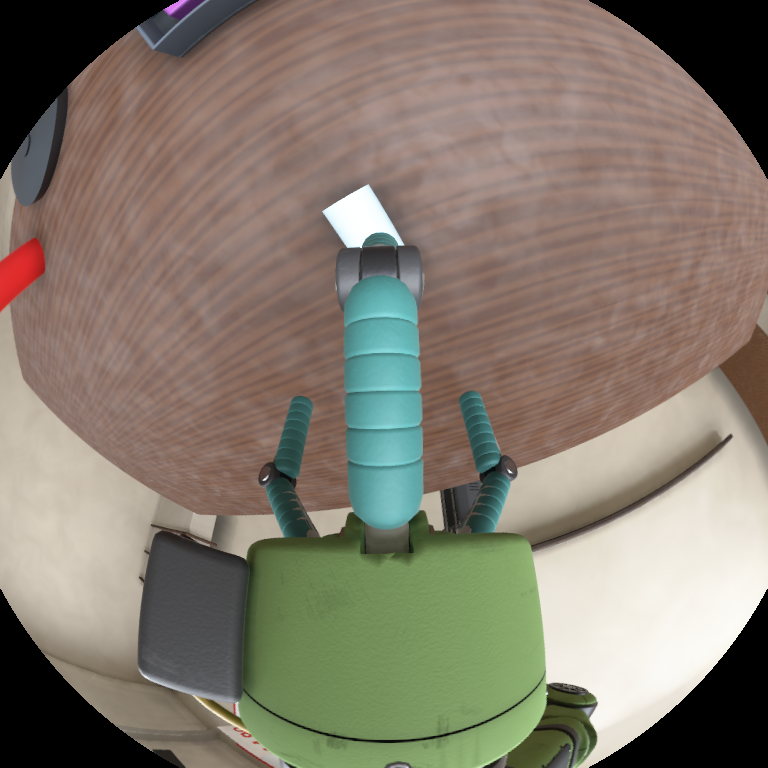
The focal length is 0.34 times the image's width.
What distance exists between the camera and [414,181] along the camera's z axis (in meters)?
0.148

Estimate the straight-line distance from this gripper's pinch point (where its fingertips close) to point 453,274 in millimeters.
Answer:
121

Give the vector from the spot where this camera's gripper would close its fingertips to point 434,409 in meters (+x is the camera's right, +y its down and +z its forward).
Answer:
(0.064, 0.044, 0.194)

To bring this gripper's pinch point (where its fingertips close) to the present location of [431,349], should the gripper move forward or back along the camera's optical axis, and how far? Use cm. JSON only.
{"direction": "forward", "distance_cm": 12.7}

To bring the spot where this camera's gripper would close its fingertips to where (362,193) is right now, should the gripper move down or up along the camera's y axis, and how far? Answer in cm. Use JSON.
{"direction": "up", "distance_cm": 10.6}

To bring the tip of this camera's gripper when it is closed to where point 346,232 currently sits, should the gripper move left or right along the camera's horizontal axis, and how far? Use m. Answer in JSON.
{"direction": "left", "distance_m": 0.024}

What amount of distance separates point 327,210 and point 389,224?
1.64 inches

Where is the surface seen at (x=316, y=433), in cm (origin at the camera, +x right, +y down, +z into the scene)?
(-9.7, 7.1, 36.2)

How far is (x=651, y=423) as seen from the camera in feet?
3.086

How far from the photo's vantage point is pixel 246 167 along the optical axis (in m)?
0.129

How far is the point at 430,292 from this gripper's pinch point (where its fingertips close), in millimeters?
113

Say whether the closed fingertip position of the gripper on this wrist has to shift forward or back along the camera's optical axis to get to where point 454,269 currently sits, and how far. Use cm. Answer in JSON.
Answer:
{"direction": "forward", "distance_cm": 6.6}

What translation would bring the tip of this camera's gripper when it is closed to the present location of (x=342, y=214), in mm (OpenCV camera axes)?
(-26, -93, 5)

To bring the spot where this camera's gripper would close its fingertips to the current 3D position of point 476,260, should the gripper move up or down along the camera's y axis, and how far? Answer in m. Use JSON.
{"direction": "up", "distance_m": 0.091}

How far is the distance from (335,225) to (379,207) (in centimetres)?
3.1

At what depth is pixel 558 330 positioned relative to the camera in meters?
0.238

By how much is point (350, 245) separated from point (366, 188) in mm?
41

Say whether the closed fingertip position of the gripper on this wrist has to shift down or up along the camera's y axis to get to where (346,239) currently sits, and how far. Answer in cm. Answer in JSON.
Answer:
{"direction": "up", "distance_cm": 8.4}

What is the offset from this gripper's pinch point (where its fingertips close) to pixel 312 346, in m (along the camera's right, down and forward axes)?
(-0.072, -0.026, 0.121)

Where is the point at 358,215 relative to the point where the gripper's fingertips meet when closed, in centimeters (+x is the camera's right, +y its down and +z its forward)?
(-1.6, -9.2, 0.6)
